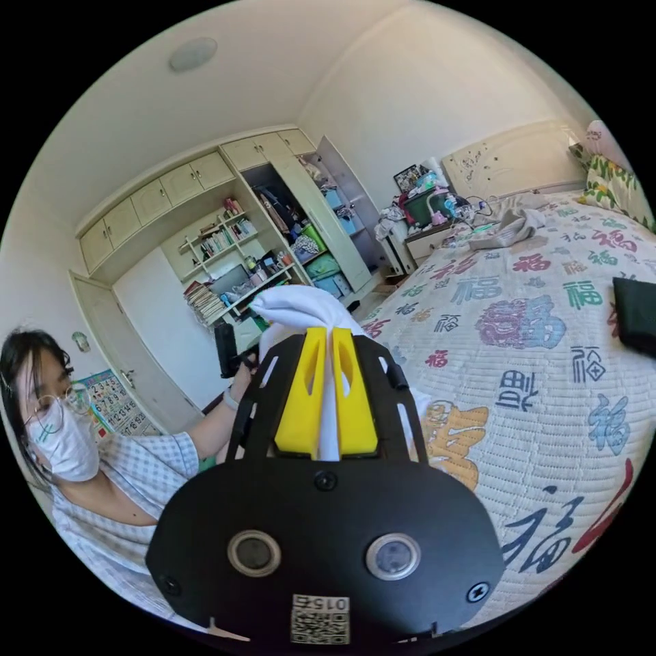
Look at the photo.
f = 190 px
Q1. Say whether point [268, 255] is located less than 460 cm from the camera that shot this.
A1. yes

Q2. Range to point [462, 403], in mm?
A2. 212 mm

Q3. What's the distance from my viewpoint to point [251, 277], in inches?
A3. 73.1 in

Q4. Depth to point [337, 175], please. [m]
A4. 2.032 m

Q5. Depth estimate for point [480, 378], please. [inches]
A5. 8.8 in

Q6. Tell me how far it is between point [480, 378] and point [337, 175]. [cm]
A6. 280.3 cm

